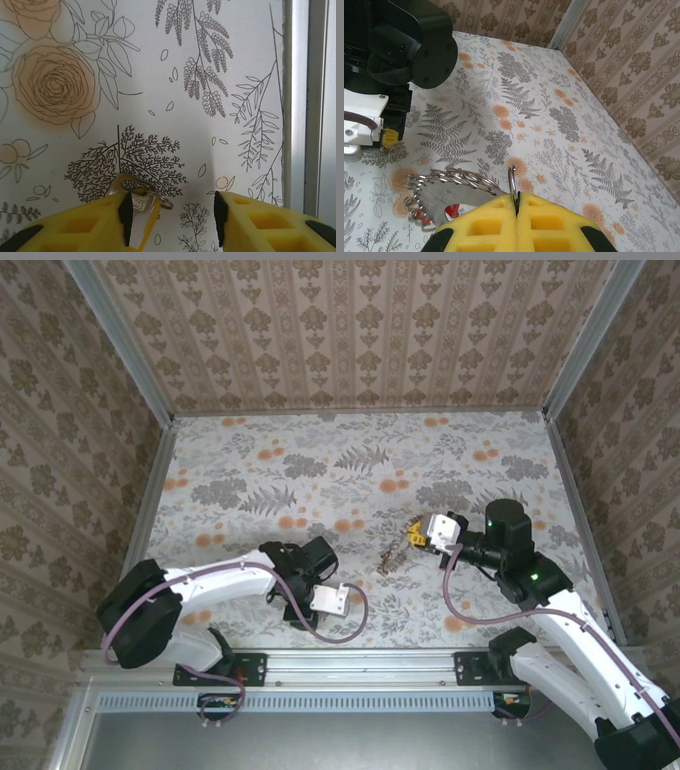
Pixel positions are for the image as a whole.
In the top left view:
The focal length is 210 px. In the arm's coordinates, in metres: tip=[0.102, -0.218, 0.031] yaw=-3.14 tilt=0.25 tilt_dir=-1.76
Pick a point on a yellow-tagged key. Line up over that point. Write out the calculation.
Yellow-tagged key: pixel (140, 201)
Going straight down, the gripper lands at: (171, 180)
Gap right in the image ≈ -0.018 m
Gap up in the image ≈ -0.010 m
Image right, in the arm's axes = (cos(yaw), sin(yaw)) = (cos(-3.14), sin(-3.14)) = (-1.000, -0.002)
Image up, in the arm's axes = (-sin(yaw), cos(yaw)) = (0.002, -1.000)
Move = gap right · image right + gap up · image up = -0.018 · (-1.000, -0.002) + (-0.010) · (0.002, -1.000) = (0.018, 0.010) m
Target = tip + move = (0.102, -0.218) + (0.018, 0.010) = (0.120, -0.208) m
Distance to move = √(0.018² + 0.010²) = 0.021 m
Lined up already (within 0.02 m)? 0.021 ≥ 0.02, so no
